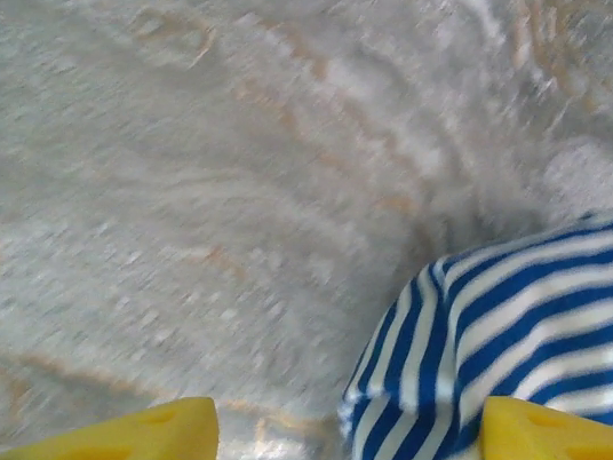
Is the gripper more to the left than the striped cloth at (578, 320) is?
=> yes
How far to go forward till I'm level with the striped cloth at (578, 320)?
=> 3.0 cm
